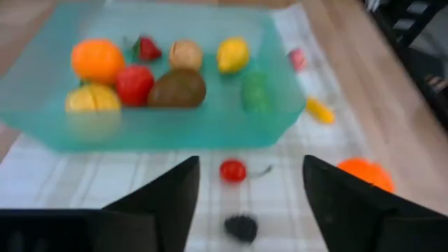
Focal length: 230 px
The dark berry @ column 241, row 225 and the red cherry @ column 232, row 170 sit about 48 mm from each other.
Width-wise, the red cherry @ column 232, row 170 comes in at 24 mm.
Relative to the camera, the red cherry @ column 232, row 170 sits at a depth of 208 mm.
